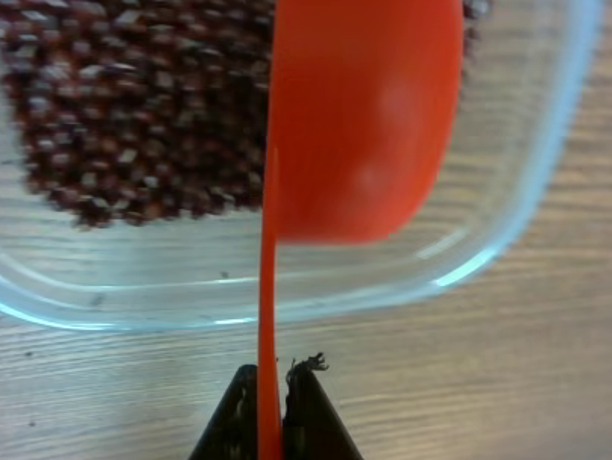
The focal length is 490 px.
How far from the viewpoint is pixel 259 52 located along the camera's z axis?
0.149m

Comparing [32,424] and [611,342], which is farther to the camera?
[611,342]

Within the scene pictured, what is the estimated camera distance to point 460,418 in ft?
1.085

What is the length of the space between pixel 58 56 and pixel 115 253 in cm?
9.6

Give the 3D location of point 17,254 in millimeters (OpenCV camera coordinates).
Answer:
(-120, 10, 199)

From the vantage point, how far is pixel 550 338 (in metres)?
0.301

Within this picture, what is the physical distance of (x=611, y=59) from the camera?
7.94 inches

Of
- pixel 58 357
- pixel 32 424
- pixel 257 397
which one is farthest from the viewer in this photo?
pixel 32 424

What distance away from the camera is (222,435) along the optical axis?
66 mm

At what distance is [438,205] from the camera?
227mm

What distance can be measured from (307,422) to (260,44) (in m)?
0.115

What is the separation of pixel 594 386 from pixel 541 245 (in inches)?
5.86

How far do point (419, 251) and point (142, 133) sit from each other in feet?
0.479

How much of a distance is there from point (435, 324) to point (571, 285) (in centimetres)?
7.9

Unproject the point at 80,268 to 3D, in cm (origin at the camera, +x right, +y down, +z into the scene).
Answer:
(-9.7, 1.7, 20.9)

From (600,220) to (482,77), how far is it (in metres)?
0.113

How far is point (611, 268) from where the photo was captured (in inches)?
10.86

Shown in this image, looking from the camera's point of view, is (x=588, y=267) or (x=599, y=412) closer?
(x=588, y=267)

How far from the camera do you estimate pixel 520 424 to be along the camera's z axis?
349mm

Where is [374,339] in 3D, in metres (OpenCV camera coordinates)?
(0.037, 0.060, 0.272)

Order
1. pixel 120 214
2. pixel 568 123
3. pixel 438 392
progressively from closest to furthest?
pixel 120 214 < pixel 568 123 < pixel 438 392

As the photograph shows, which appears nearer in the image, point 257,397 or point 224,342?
point 257,397

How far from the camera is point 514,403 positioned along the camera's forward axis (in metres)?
0.334
